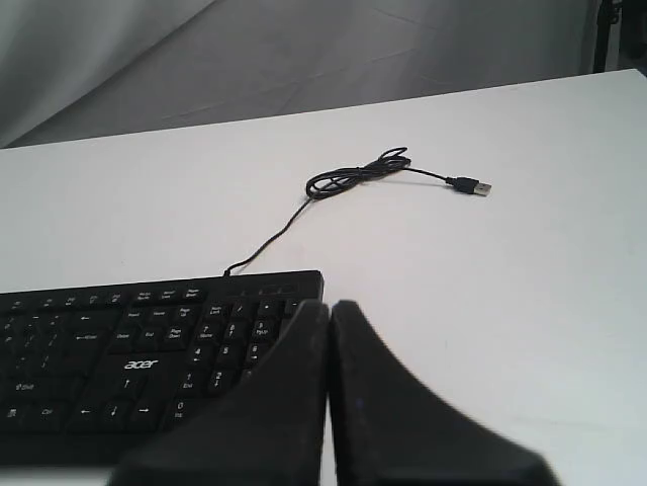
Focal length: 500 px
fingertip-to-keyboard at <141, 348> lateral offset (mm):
left by 123
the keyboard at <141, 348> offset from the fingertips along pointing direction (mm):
188
